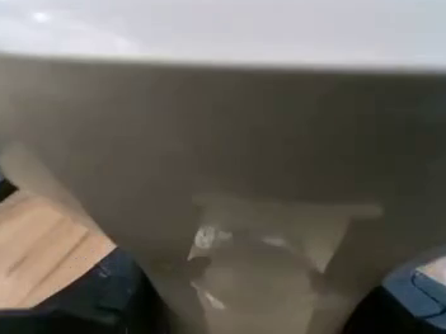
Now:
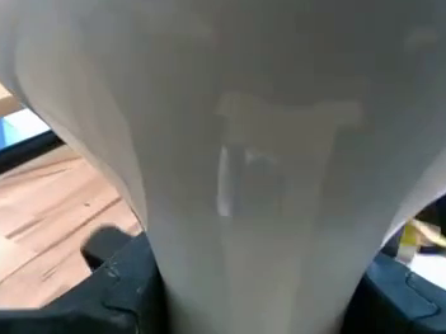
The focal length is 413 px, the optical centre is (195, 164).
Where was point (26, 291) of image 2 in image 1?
hidden
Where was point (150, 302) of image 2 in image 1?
on the gripper
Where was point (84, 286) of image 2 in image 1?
on the gripper
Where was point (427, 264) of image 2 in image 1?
hidden
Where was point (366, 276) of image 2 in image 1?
on the gripper
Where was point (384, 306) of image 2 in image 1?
on the gripper
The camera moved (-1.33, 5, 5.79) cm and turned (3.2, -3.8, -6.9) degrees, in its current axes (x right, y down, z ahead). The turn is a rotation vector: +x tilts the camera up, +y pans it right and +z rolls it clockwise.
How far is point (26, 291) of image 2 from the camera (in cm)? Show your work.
In image 1: hidden, so can't triangulate
Estimated depth: about 32.8 cm
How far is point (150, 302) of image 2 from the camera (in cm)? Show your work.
In image 1: it moves with the camera, so can't triangulate
Estimated depth: about 6.8 cm
